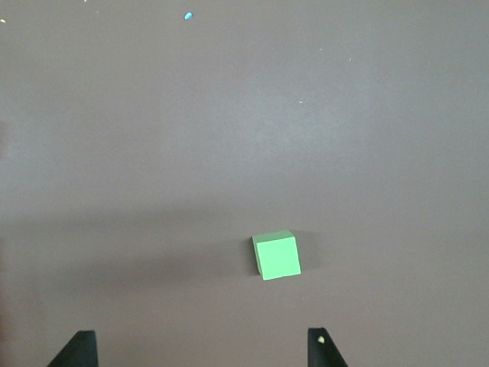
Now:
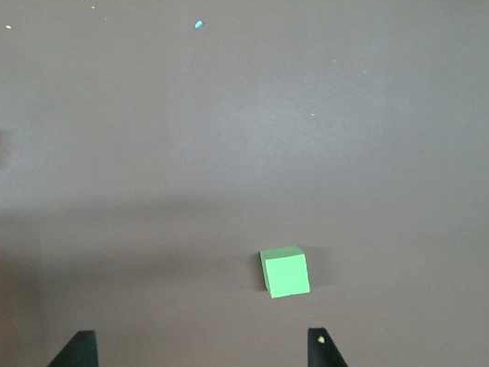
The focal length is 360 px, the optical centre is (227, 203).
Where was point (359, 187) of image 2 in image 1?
[347, 172]
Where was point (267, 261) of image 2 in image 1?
[258, 244]
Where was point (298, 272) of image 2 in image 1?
[289, 255]
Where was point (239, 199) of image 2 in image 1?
[231, 186]
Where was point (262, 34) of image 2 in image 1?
[250, 25]
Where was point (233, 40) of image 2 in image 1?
[222, 30]
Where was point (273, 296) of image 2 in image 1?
[265, 278]
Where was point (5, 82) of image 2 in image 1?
[0, 74]
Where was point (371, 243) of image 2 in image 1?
[360, 226]
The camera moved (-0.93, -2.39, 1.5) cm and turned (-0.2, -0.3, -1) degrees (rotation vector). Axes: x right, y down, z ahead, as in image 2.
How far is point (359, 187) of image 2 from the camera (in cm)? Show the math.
Same point in image 1: (347, 172)
Lens distortion: small
With the camera's turn undone = (347, 172) rotated by (0.2, 0.3, 1) degrees = (350, 173)
Disparity in y = 173 - 187 = -14 px
Pixels from centre = 173 - 203 = -30 px
Depth = (focal length · move down - pixels from centre · move ahead) / disparity = (360 · (-2.39) - (-30) · 1.5) / (-14) = (-860.4 - (-45)) / (-14) = -815.4 / (-14) = 58.2 cm
